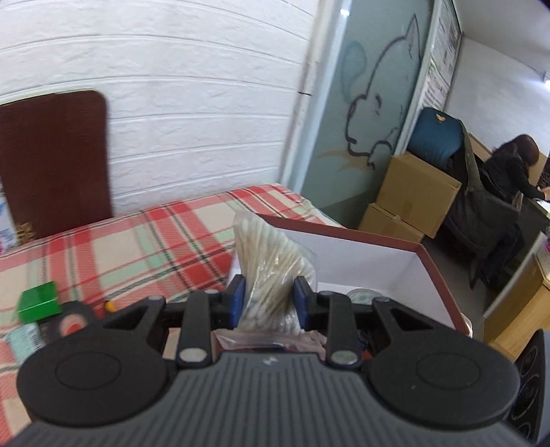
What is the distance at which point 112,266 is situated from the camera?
12.77 inches

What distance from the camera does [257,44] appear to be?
1.540 ft

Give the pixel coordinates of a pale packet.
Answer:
(25, 338)

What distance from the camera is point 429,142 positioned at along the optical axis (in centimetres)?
119.4

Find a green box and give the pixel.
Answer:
(37, 302)

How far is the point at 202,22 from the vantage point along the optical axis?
0.362 m

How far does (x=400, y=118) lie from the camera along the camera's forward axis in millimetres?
1165

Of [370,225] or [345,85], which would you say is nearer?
[345,85]

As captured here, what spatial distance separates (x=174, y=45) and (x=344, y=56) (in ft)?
1.704

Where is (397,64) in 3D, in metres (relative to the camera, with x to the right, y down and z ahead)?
(0.569, -0.695, 0.870)

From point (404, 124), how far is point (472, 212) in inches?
25.56

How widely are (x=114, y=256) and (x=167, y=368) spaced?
353 mm

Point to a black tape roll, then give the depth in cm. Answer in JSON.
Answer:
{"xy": [70, 321], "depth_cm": 22.5}

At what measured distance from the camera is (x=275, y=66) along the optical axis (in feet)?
1.765

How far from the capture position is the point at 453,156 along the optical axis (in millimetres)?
1118

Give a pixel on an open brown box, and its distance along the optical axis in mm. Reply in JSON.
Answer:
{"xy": [436, 275], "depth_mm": 301}

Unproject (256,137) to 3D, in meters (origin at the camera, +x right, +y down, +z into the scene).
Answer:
(-0.029, -0.214, 0.623)

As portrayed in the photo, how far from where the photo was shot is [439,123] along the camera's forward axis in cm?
112.6

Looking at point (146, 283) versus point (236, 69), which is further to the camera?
point (236, 69)

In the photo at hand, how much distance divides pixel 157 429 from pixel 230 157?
0.601m

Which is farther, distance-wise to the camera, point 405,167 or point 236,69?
point 405,167
